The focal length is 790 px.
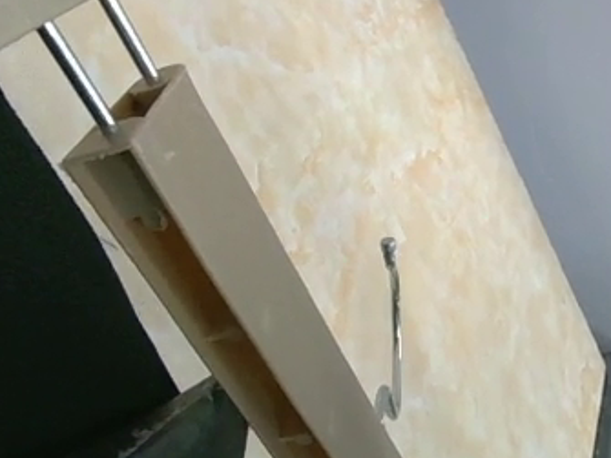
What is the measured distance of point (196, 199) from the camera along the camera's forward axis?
123mm

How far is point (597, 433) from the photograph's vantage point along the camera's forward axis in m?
0.560

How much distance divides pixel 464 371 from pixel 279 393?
288mm

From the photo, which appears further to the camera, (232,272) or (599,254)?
(599,254)

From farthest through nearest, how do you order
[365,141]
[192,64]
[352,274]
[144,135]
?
[365,141] > [352,274] > [192,64] > [144,135]

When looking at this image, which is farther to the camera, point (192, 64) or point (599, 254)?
point (599, 254)

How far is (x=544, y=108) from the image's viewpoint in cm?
61.2

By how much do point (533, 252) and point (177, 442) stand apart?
0.469 m

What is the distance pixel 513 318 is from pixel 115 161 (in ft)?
1.336

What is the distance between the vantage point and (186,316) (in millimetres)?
128

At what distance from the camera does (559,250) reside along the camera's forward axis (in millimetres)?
663

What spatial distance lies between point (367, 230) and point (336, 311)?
55 mm

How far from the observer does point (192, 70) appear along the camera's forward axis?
1.001ft

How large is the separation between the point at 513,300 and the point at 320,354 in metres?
0.369

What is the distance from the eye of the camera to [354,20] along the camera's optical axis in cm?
42.7

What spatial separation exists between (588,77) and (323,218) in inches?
13.36

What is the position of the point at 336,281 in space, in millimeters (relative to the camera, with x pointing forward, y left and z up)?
(338, -14, -23)

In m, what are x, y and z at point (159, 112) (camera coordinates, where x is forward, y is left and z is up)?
(0.119, 0.020, 0.016)

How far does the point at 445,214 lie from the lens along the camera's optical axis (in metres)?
0.447

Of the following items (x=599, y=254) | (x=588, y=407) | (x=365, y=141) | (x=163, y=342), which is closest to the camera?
(x=163, y=342)

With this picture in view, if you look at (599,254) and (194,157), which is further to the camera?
(599,254)

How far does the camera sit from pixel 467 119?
20.48 inches

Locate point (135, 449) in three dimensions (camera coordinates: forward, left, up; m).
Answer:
(0.108, 0.022, -0.029)
